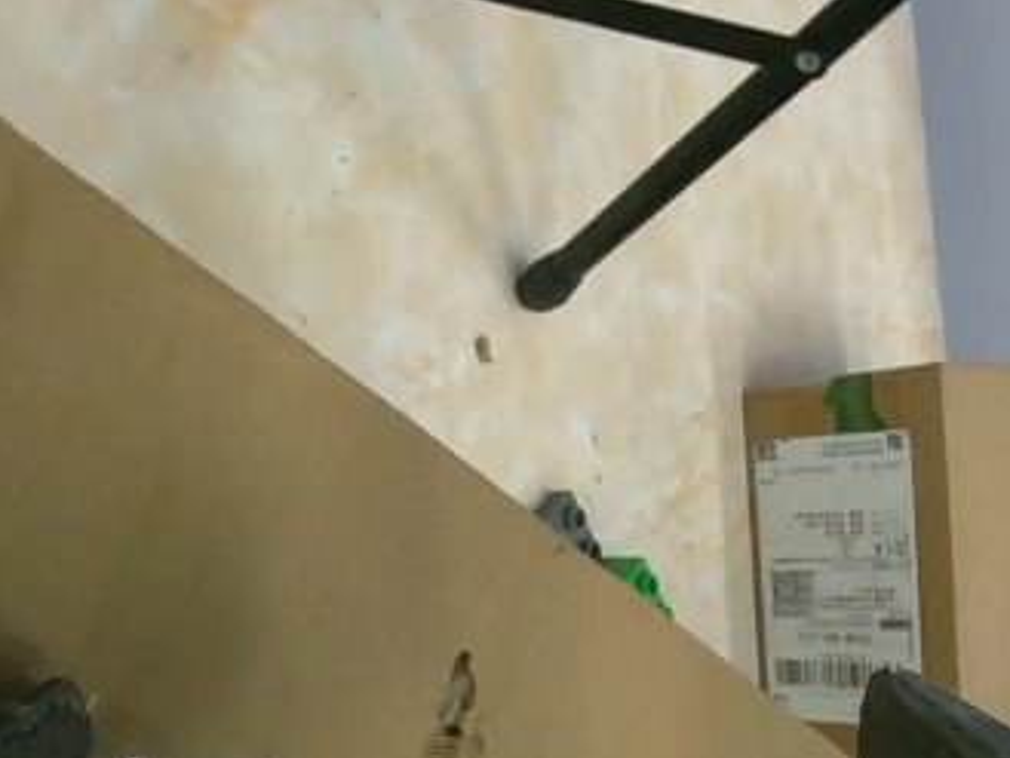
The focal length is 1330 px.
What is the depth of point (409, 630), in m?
0.190
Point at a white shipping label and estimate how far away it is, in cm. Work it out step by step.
Location: (830, 480)
Endpoints: (830, 437), (847, 722)
Span in pixels = sqrt((847 - 830)^2 + (722 - 437)^2) = 286 px
Actual span: about 12.8 cm
Distance from the camera = focal length * actual span / span in pixels = 1330 * 12.8 / 286 = 59.5 cm
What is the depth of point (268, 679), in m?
0.169
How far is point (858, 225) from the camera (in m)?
0.723
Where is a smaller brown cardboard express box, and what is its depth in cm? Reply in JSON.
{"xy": [901, 556], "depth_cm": 57.5}
